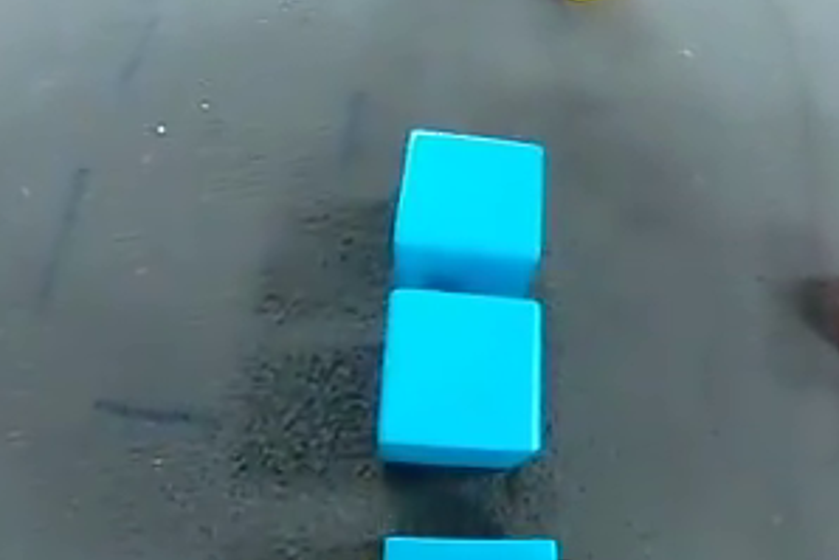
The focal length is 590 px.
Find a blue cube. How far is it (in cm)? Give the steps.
Pixel: (474, 189)
Opposite edges: (399, 207), (542, 220)
Span in pixels = √((542 − 399)² + (220 − 207)²) = 144 px
Real span ≈ 3.1 cm
Depth = focal length × real span / span in pixels = 590 × 3.1 / 144 = 12.7 cm
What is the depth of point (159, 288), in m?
0.141
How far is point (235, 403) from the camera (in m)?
0.134
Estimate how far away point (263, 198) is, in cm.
15.2
